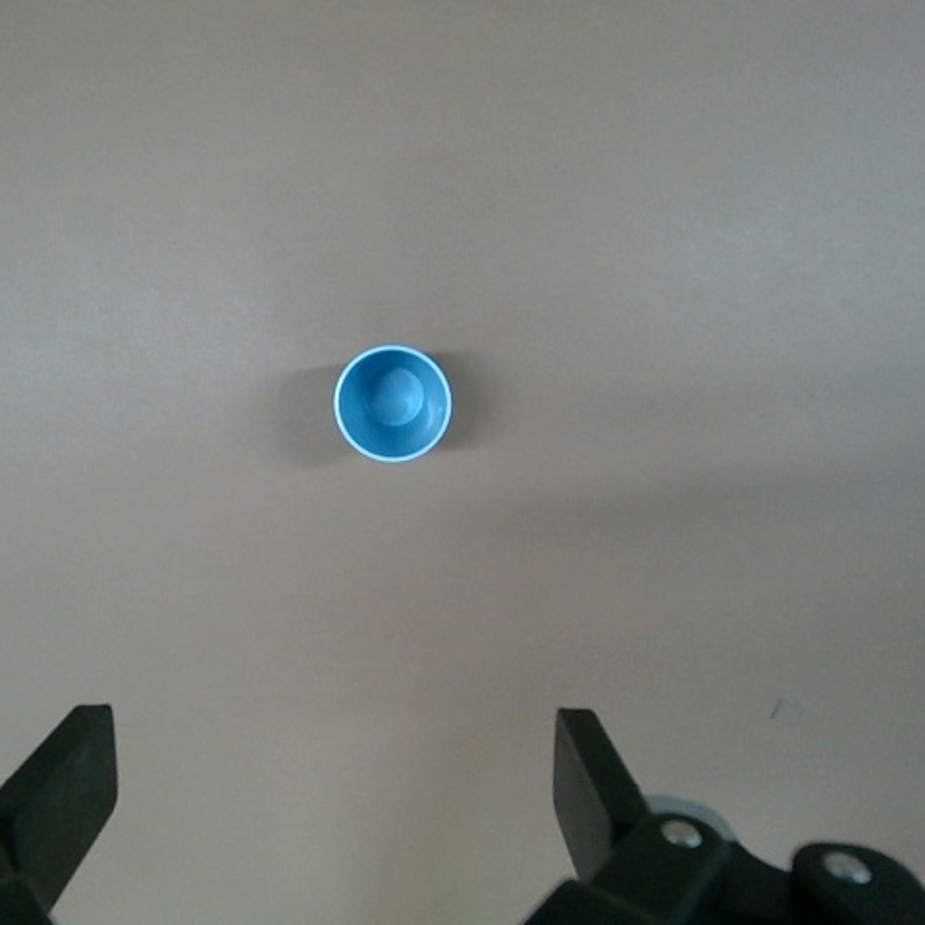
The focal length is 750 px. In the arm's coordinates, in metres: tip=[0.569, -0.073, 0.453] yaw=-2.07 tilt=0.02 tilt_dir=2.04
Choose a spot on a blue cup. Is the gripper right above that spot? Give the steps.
Blue cup: pixel (396, 396)
Spot straight below the gripper: (376, 489)
Error right in the picture: about 0.018 m
Error up in the picture: about 0.076 m
Picture right, in the arm's axes = (cos(yaw), sin(yaw)) = (cos(-2.07), sin(-2.07)) = (-0.479, -0.878)
Picture up, in the arm's axes = (-sin(yaw), cos(yaw)) = (0.878, -0.479)
Move = error right * picture right + error up * picture up = 0.018 * (-0.479, -0.878) + 0.076 * (0.878, -0.479) = (0.058, -0.052) m
New position = tip + move = (0.569, -0.073) + (0.058, -0.052) = (0.627, -0.125) m
Distance to move = sqrt(0.058^2 + (-0.052)^2) = 0.078 m
Lined up (within 0.02 m)? 0.078 >= 0.02, so no
